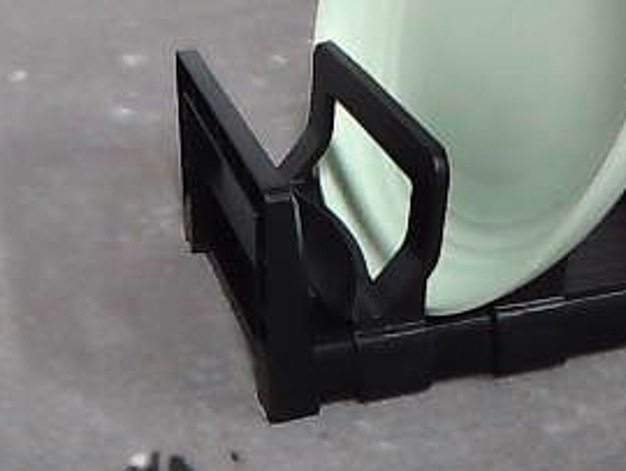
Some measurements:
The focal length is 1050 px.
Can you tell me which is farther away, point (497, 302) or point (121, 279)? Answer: point (121, 279)
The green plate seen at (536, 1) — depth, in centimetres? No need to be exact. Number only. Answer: 35
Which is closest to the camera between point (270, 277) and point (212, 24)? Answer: point (270, 277)
